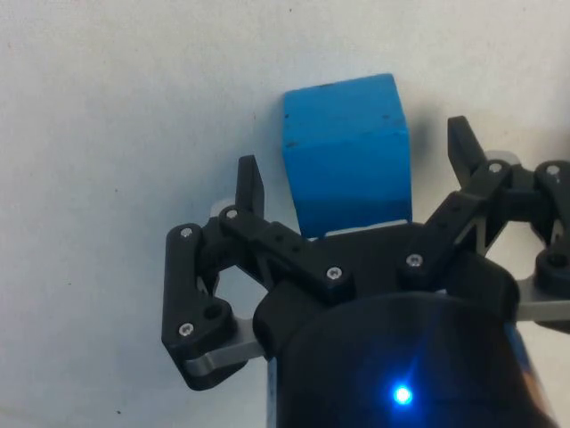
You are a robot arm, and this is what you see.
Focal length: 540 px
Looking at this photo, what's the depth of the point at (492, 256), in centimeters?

31.8 centimeters.

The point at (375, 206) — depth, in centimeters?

22.9 centimeters.

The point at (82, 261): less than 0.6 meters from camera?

Yes.

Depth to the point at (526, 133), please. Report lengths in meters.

0.265 meters.

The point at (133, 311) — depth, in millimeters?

357 millimeters.

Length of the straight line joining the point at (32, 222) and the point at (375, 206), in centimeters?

19.8 centimeters.

